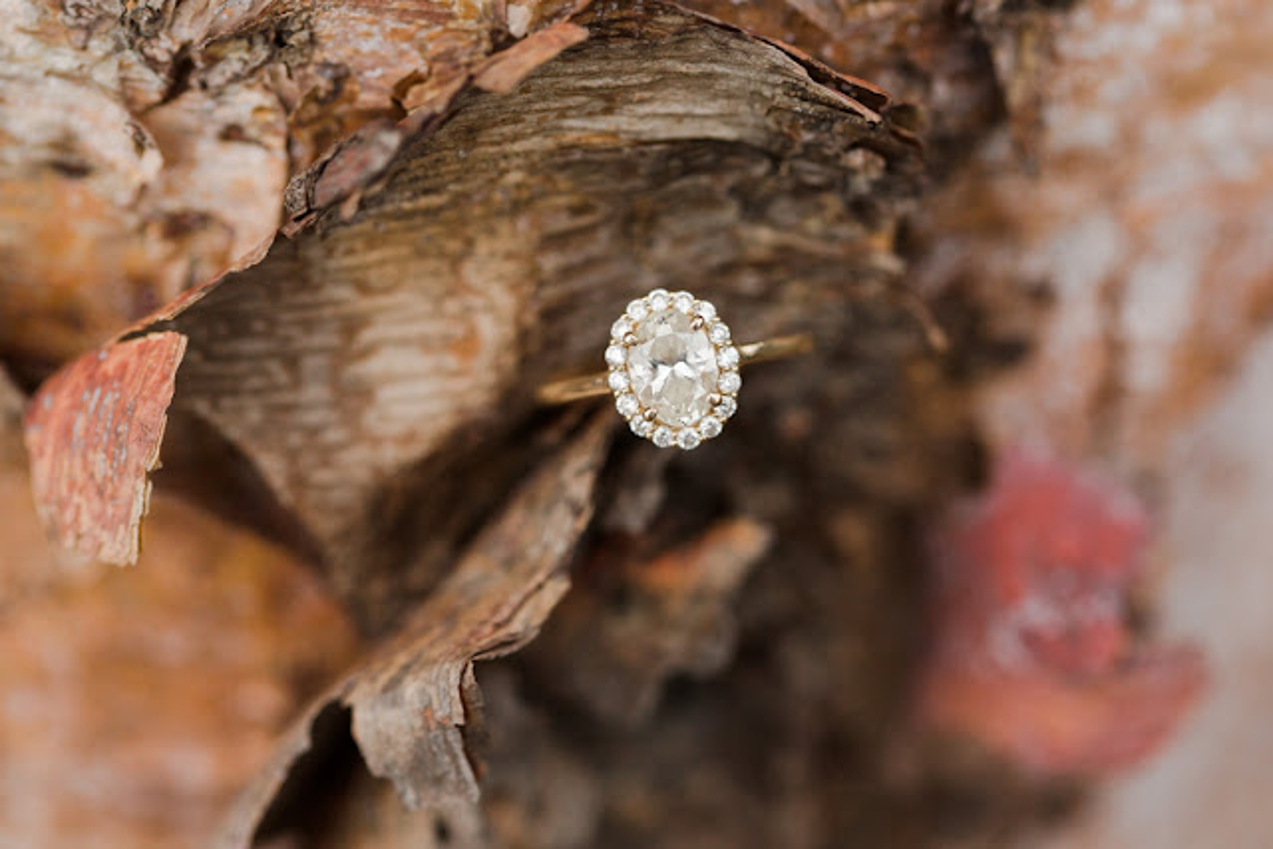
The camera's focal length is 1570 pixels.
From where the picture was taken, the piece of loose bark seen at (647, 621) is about 13 centimetres away.
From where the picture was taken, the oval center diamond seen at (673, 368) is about 10 centimetres away.
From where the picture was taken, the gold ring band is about 11 centimetres away.
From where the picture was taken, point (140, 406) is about 10 centimetres away.
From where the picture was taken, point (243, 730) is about 13 centimetres away.
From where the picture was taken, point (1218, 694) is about 15 centimetres away.
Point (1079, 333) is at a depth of 14 centimetres.
